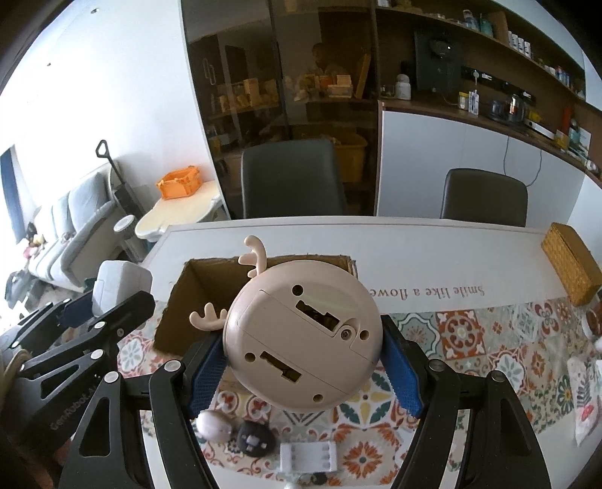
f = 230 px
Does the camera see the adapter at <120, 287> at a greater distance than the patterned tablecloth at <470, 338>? No.
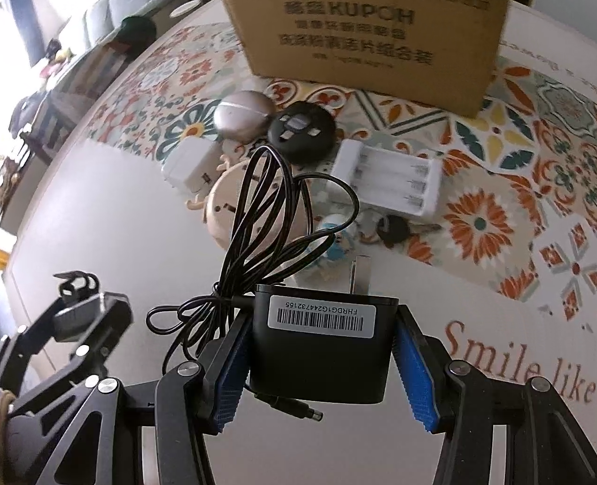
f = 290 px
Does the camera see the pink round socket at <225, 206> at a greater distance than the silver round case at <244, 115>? No.
